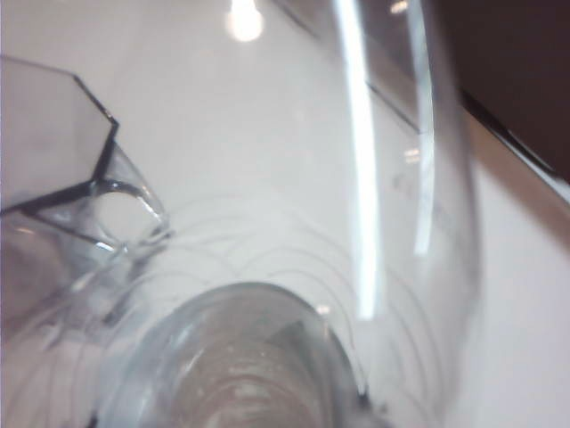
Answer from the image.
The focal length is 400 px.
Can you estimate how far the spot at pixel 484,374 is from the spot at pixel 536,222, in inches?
My estimate is 10.2in.
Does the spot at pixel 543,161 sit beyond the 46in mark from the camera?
No.
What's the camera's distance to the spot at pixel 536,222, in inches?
19.0in from the camera.
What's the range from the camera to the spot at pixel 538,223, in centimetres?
48.4cm.
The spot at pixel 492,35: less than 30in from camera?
Yes.
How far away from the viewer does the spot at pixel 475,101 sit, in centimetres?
58.0cm or so.
